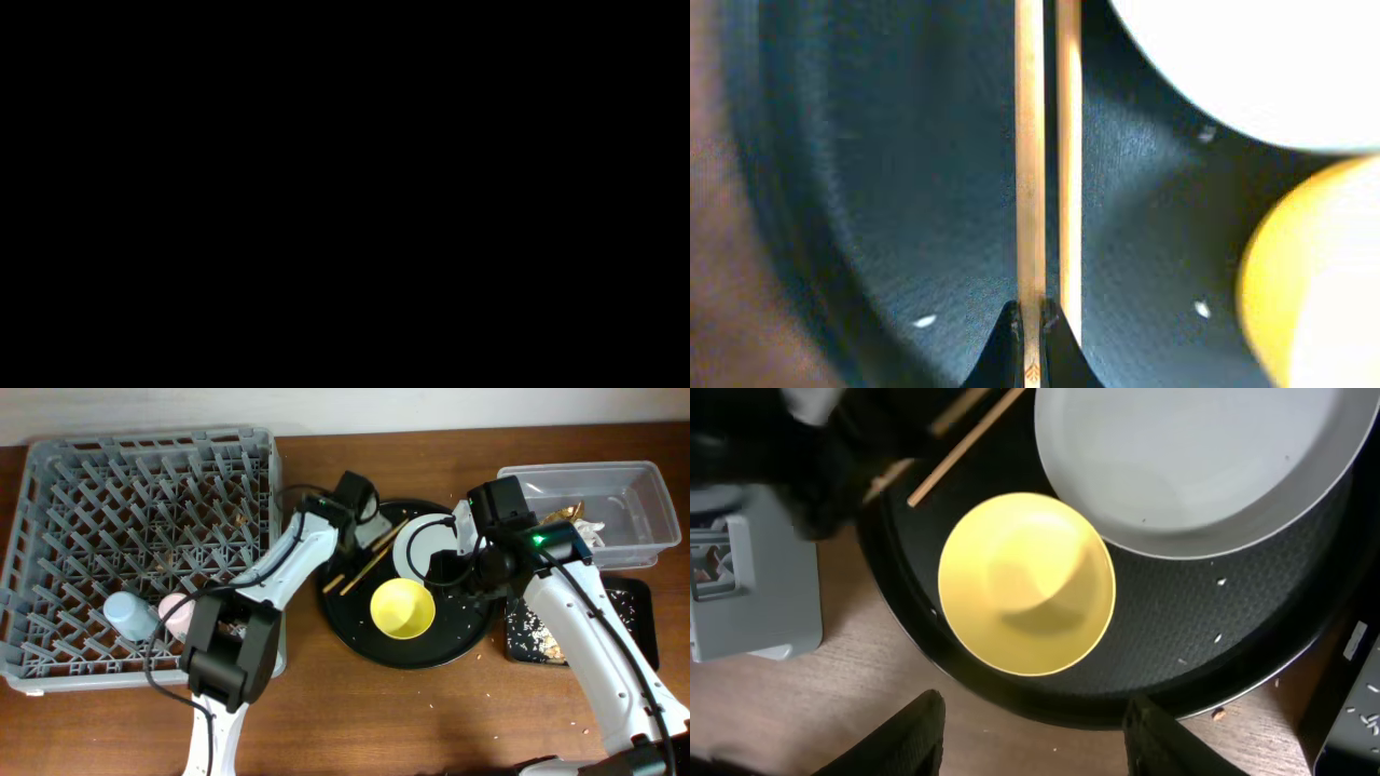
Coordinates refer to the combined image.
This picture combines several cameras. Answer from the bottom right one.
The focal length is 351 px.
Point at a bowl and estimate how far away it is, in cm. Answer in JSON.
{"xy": [1026, 583], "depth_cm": 27.4}
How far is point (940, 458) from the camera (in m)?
0.280
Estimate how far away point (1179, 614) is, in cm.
24.6
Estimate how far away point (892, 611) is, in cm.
29.2
